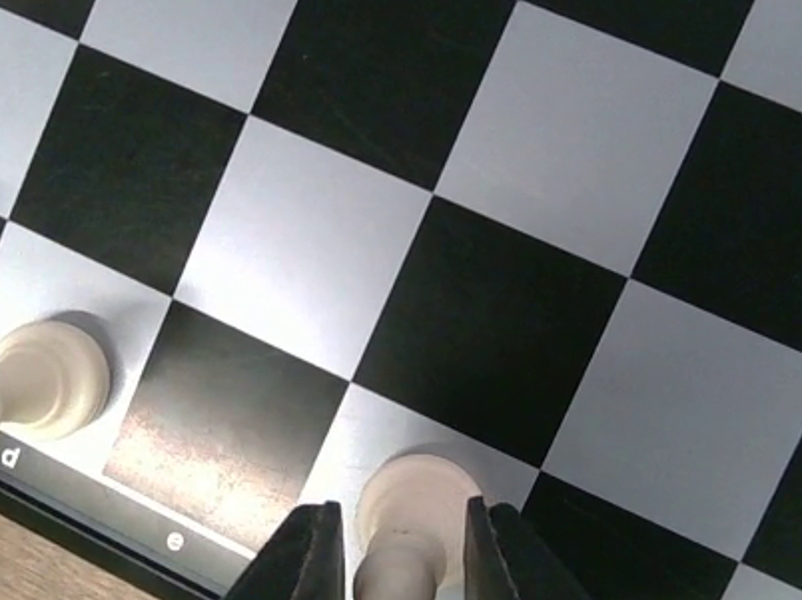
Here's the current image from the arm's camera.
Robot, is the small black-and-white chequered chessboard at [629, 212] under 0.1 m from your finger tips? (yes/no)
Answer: yes
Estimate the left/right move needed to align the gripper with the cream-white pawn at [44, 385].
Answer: 0.053 m to the left
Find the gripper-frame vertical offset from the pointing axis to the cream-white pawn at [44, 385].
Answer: 0.007 m up
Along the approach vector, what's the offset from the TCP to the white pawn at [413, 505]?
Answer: 0.012 m
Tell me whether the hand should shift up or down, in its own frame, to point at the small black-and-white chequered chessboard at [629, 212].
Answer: up
